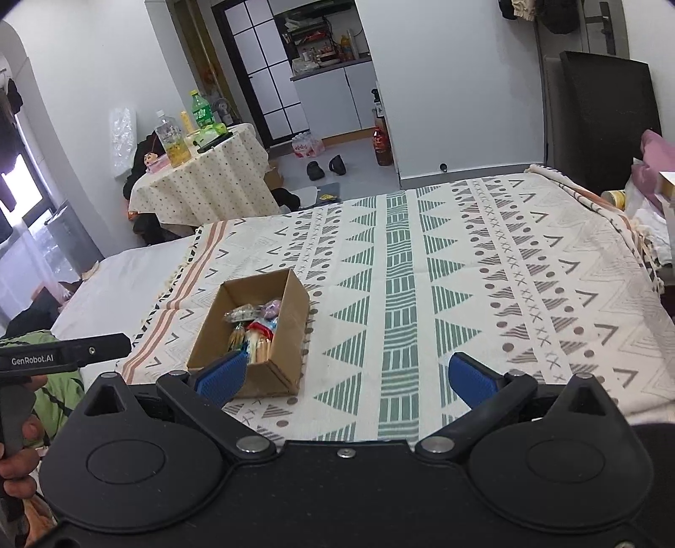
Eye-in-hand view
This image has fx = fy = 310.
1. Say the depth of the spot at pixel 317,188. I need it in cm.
213.0 cm.
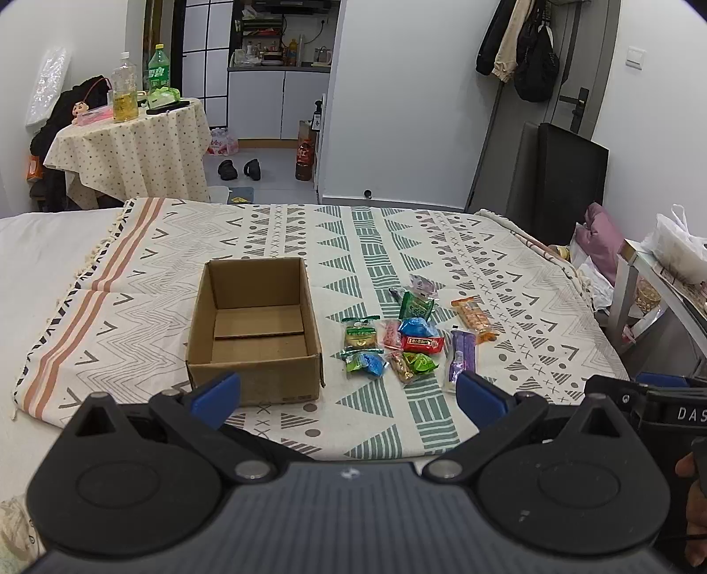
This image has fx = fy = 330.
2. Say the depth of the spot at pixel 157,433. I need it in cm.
7.8 cm.
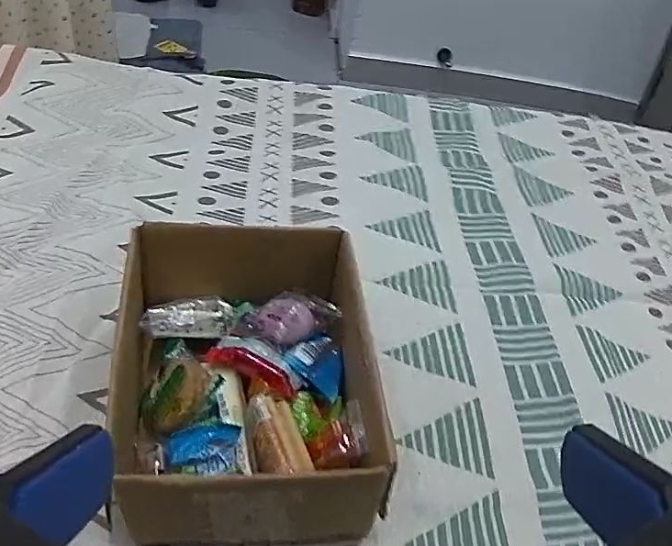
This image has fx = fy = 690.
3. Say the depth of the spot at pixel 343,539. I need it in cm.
41.4 cm.
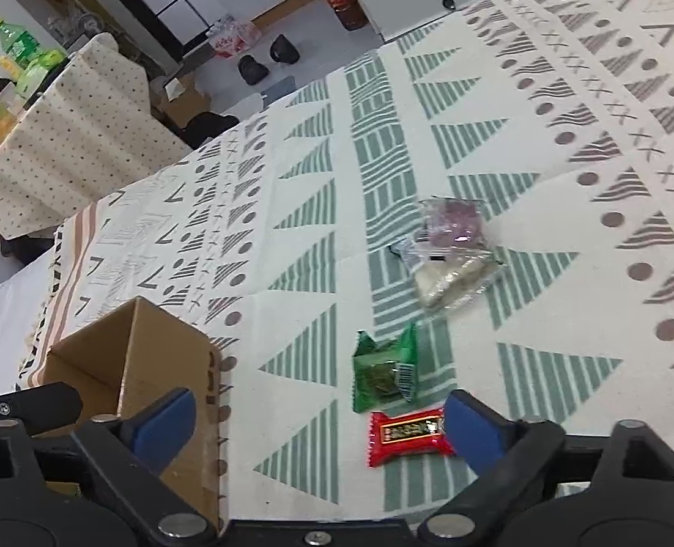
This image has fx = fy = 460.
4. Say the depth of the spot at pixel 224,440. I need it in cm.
33.0 cm.
